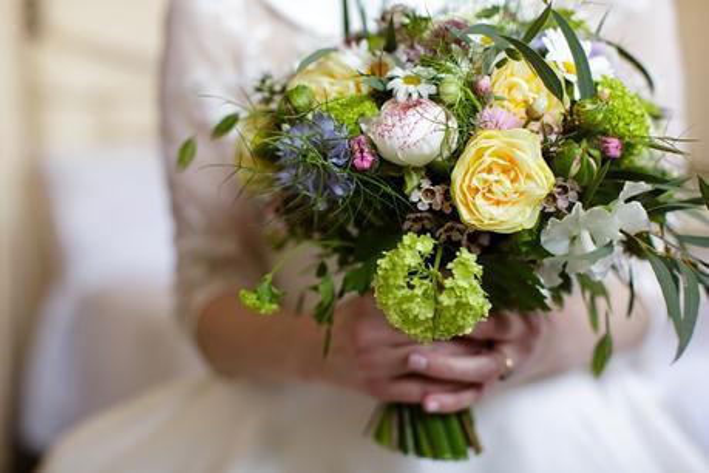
I want to know how far the green viburnum bloom at 430,291 is from the camera. Give it in inches. A rough figure will do. Reply in plain English.
Along the camera's viewing axis, the green viburnum bloom at 430,291 is 31 inches out.
Of pixel 425,141 and pixel 462,364, which lies nearer to the camera? Reply in plain English.
Comparing pixel 425,141 and pixel 462,364, the smaller distance from the camera belongs to pixel 425,141.
Can you tell how far the blue nigella flower at 315,159 is from the camera (inches)? A rough figure will do. Reply in plain English.
The blue nigella flower at 315,159 lies at roughly 33 inches from the camera.
How far away from the viewer does the yellow rose at 501,181 sit (inches)? A rough figure will do. Reply in plain English.
From where the picture was taken, the yellow rose at 501,181 is about 31 inches away.
